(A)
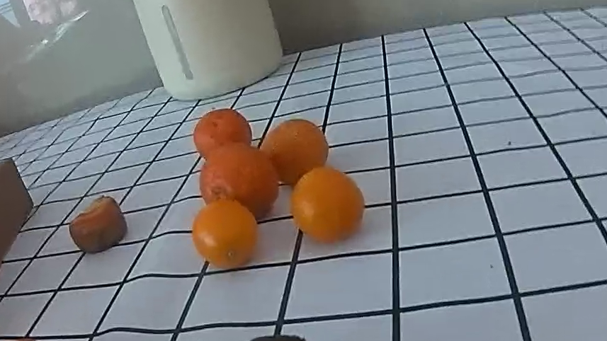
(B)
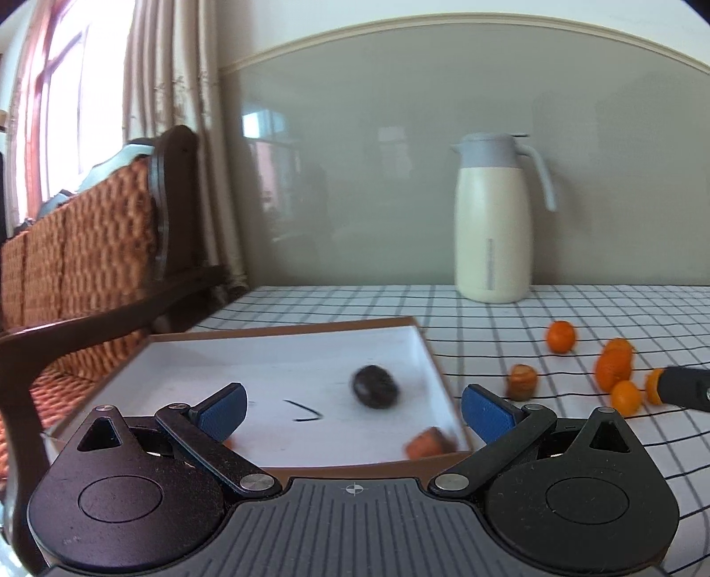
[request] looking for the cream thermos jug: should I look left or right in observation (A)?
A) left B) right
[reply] A
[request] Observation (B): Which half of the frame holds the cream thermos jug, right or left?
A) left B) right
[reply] B
